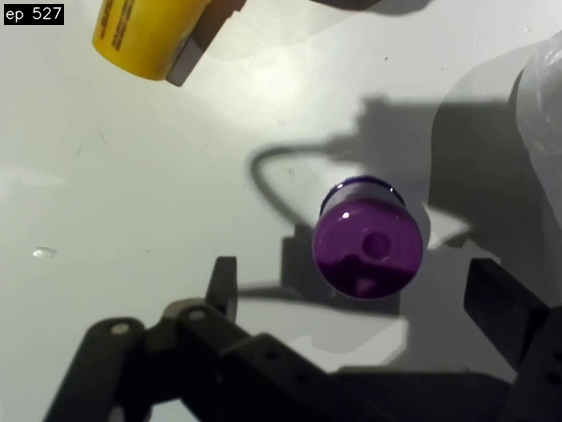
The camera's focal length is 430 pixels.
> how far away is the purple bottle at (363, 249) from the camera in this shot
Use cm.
approximately 17.6 cm
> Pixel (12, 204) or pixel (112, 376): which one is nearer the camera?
pixel (112, 376)
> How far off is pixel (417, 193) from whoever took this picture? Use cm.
approximately 22.7 cm
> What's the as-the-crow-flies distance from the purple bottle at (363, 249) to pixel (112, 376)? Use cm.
approximately 11.2 cm
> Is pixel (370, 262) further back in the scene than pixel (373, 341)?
no
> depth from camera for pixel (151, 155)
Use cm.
approximately 24.4 cm
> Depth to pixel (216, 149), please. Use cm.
approximately 23.7 cm
